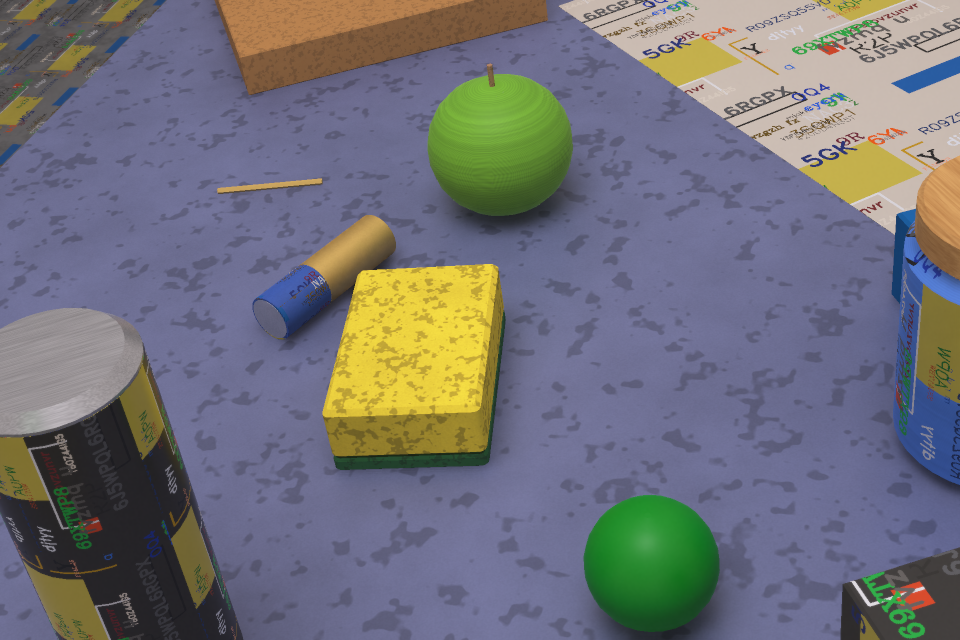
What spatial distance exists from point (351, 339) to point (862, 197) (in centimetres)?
24.2

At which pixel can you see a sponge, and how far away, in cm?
(417,369), 53.8 cm

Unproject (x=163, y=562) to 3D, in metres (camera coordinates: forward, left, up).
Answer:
(0.418, 0.091, -0.070)

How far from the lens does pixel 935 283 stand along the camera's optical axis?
0.456 meters

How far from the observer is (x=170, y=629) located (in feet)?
1.413

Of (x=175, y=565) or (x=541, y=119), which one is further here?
(x=541, y=119)

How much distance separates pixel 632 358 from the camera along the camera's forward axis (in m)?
0.573

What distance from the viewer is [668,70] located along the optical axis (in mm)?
754

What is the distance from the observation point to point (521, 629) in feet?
1.547

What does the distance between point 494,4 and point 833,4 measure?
0.185m

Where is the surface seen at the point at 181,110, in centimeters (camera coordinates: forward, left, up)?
(78.7, 16.2, 11.4)

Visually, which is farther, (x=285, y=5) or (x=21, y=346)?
(x=285, y=5)

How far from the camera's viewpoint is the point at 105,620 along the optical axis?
16.54 inches

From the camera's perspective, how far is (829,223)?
629 mm

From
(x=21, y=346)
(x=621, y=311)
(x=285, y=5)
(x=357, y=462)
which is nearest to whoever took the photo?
(x=21, y=346)

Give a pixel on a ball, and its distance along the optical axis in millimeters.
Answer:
(651, 563), 437 millimeters

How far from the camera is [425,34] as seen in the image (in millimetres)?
800

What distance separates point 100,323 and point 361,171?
12.64 inches

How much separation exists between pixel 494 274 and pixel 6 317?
0.754 ft
